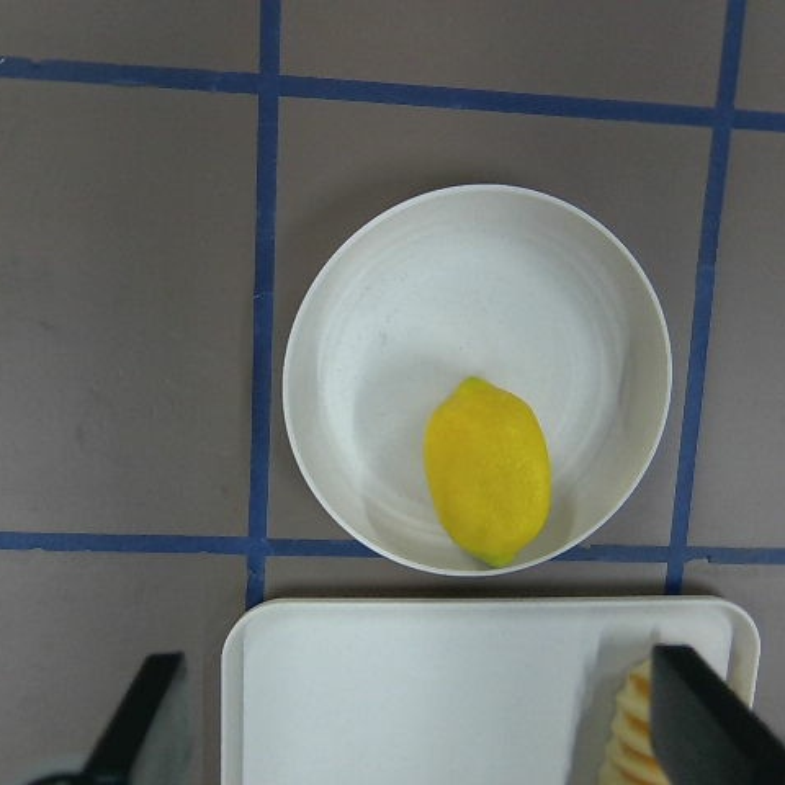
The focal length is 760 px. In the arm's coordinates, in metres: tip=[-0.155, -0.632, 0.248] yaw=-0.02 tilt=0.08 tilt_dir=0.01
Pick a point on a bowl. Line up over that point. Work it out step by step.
Bowl: pixel (497, 285)
Going straight down, the gripper lands at: (345, 453)
Error right in the image ~ 0.081 m
Error up in the image ~ 0.086 m
Image right, in the arm's axes = (cos(yaw), sin(yaw)) = (cos(-0.02), sin(-0.02)) = (1.000, -0.020)
Image up, in the arm's axes = (-sin(yaw), cos(yaw)) = (0.020, 1.000)
Move = error right * image right + error up * image up = 0.081 * (1.000, -0.020) + 0.086 * (0.020, 1.000) = (0.083, 0.084) m
Goal = tip + move = (-0.155, -0.632) + (0.083, 0.084) = (-0.072, -0.548) m
Length of the move = sqrt(0.083**2 + 0.084**2) = 0.118 m
Already lined up (within 0.02 m)? 0.118 >= 0.02, so no
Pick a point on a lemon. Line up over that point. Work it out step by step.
Lemon: pixel (488, 466)
Going straight down, the gripper lands at: (345, 453)
Error right in the image ~ 0.063 m
Error up in the image ~ 0.000 m
Image right, in the arm's axes = (cos(yaw), sin(yaw)) = (cos(-0.02), sin(-0.02)) = (1.000, -0.020)
Image up, in the arm's axes = (-sin(yaw), cos(yaw)) = (0.020, 1.000)
Move = error right * image right + error up * image up = 0.063 * (1.000, -0.020) + 0.000 * (0.020, 1.000) = (0.063, -0.001) m
Goal = tip + move = (-0.155, -0.632) + (0.063, -0.001) = (-0.092, -0.633) m
Length of the move = sqrt(0.063**2 + (-0.001)**2) = 0.063 m
Already lined up (within 0.02 m)? 0.063 >= 0.02, so no
